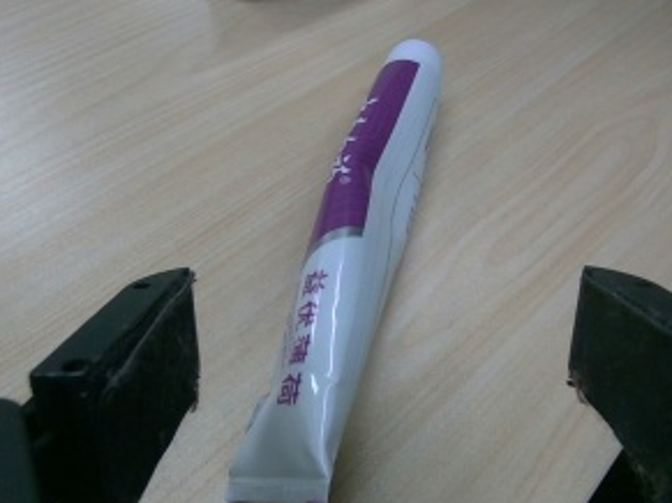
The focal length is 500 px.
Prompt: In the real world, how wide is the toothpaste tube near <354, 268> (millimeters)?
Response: 27 mm

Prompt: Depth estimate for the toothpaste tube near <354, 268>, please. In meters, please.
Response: 0.141 m

